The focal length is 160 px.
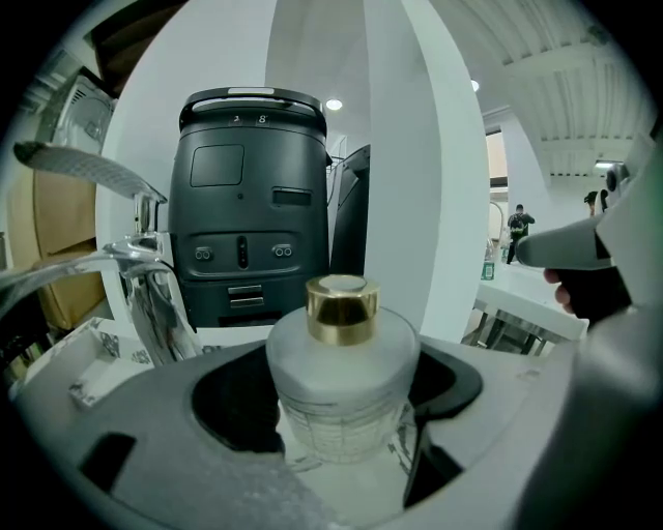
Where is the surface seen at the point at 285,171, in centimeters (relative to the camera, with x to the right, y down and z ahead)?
(-14.7, -26.6, 40.9)

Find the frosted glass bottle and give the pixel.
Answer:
(342, 388)

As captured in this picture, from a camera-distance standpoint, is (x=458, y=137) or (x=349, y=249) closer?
(x=458, y=137)

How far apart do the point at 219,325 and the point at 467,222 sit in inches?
27.33

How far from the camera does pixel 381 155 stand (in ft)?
1.157

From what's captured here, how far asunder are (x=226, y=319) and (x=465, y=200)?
67.1cm

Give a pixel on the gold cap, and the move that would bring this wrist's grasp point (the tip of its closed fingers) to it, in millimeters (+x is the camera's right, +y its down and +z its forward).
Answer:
(341, 310), offset (-6, -33, -46)

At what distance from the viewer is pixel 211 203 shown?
0.349 m

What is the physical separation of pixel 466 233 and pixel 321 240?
1.345ft

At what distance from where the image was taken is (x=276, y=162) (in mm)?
392

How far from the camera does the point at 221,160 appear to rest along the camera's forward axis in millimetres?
332

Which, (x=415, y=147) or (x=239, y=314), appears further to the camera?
(x=239, y=314)

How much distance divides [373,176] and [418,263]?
283 millimetres

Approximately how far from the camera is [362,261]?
694mm

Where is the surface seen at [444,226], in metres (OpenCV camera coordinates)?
(0.177, -0.058, 0.221)

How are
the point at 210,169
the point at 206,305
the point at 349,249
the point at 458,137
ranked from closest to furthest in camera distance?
the point at 458,137 < the point at 210,169 < the point at 206,305 < the point at 349,249

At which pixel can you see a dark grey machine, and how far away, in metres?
[250,208], 0.390 metres

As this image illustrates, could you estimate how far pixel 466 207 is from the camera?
233 mm

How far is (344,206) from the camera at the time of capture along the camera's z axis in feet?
2.657

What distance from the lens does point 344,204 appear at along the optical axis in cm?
80.9
